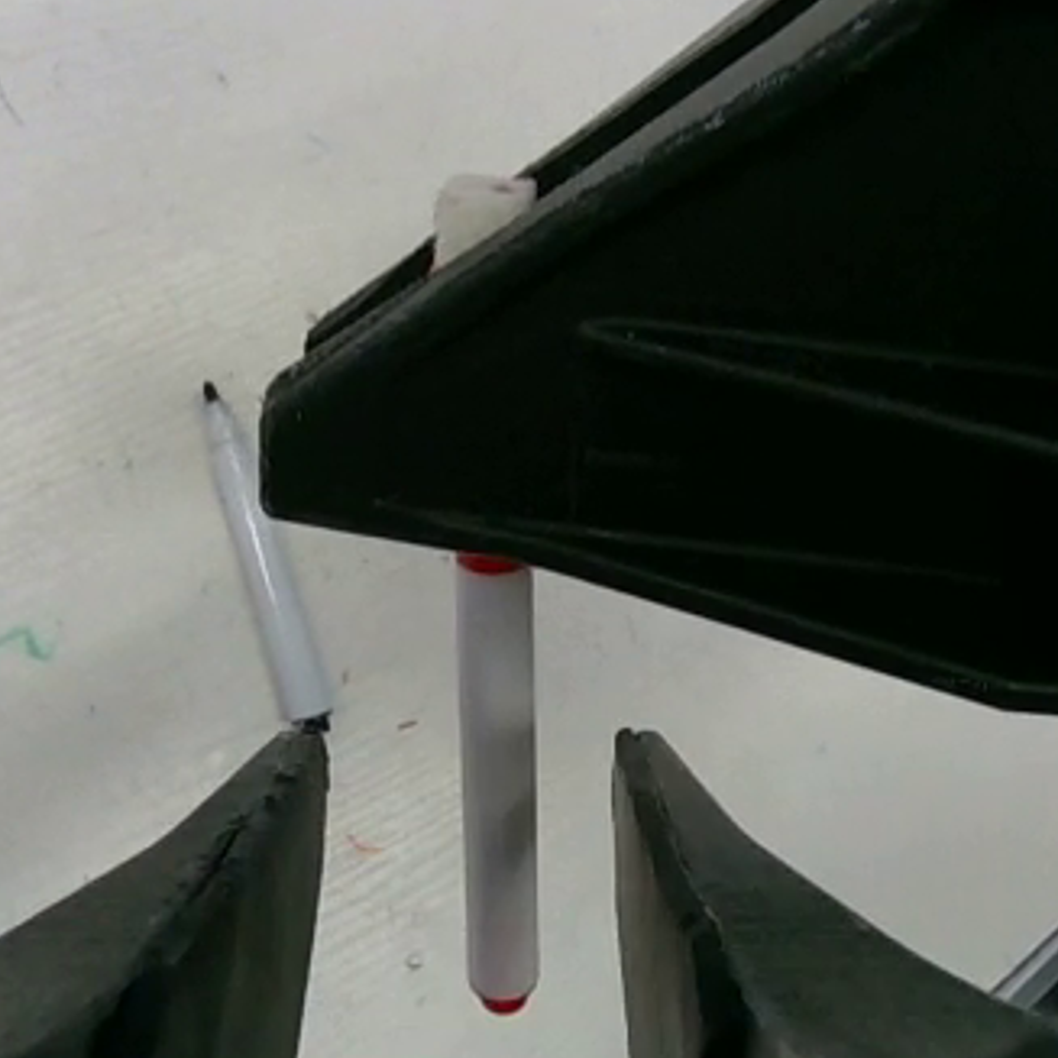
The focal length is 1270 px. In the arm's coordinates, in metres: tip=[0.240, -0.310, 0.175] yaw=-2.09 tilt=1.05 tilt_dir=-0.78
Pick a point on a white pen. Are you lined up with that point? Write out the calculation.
White pen: pixel (260, 554)
Spot straight below the gripper: (487, 755)
Gap right in the image ≈ 0.007 m, ignoring height (the point only appears left of the landing spot because of the viewpoint)
Gap up in the image ≈ 0.046 m
Image right, in the arm's axes = (cos(yaw), sin(yaw)) = (cos(-2.09), sin(-2.09)) = (-0.496, -0.868)
Image up, in the arm's axes = (-sin(yaw), cos(yaw)) = (0.868, -0.496)
Move = gap right × image right + gap up × image up = 0.007 × (-0.496, -0.868) + 0.046 × (0.868, -0.496) = (0.036, -0.029) m
Target = tip + move = (0.240, -0.310) + (0.036, -0.029) = (0.276, -0.339) m
Length of the move = √(0.036² + (-0.029)²) = 0.046 m
Lined up (within 0.02 m)? 0.046 ≥ 0.02, so no
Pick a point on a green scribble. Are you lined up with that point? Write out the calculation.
Green scribble: pixel (24, 635)
Spot straight below the gripper: (487, 755)
Gap right in the image ≈ -0.043 m
Gap up in the image ≈ 0.024 m
Image right, in the arm's axes = (cos(yaw), sin(yaw)) = (cos(-2.09), sin(-2.09)) = (-0.496, -0.868)
Image up, in the arm's axes = (-sin(yaw), cos(yaw)) = (0.868, -0.496)
Move = gap right × image right + gap up × image up = -0.043 × (-0.496, -0.868) + 0.024 × (0.868, -0.496) = (0.042, 0.025) m
Target = tip + move = (0.240, -0.310) + (0.042, 0.025) = (0.282, -0.285) m
Length of the move = √(0.042² + 0.025²) = 0.049 m
Lined up (within 0.02 m)? 0.049 ≥ 0.02, so no
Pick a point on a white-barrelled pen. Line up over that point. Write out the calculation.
White-barrelled pen: pixel (477, 205)
Spot straight below the gripper: (487, 755)
Gap right in the image ≈ -0.015 m
Gap up in the image ≈ 0.052 m
Image right, in the arm's axes = (cos(yaw), sin(yaw)) = (cos(-2.09), sin(-2.09)) = (-0.496, -0.868)
Image up, in the arm's axes = (-sin(yaw), cos(yaw)) = (0.868, -0.496)
Move = gap right × image right + gap up × image up = -0.015 × (-0.496, -0.868) + 0.052 × (0.868, -0.496) = (0.053, -0.013) m
Target = tip + move = (0.240, -0.310) + (0.053, -0.013) = (0.293, -0.323) m
Length of the move = √(0.053² + (-0.013)²) = 0.055 m
Lined up already (within 0.02 m)? 0.055 ≥ 0.02, so no
